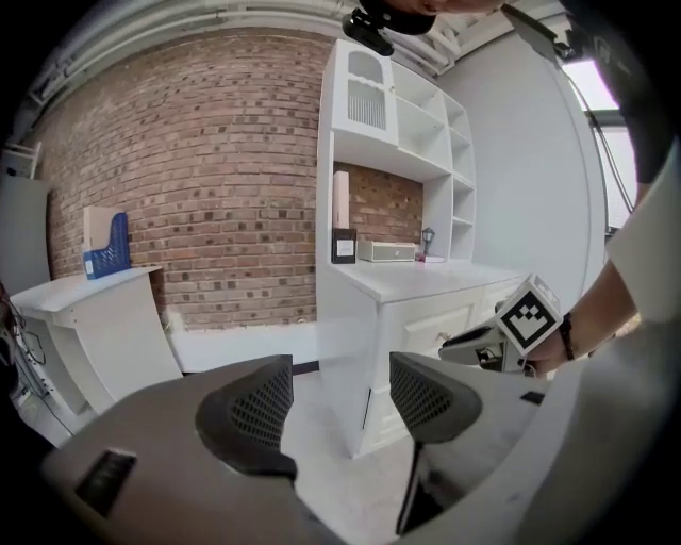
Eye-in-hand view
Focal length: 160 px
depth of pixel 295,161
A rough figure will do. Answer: About 73cm from the camera.
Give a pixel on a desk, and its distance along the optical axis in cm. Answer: 426,286, 33cm
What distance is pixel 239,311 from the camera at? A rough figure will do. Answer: 78cm or so.
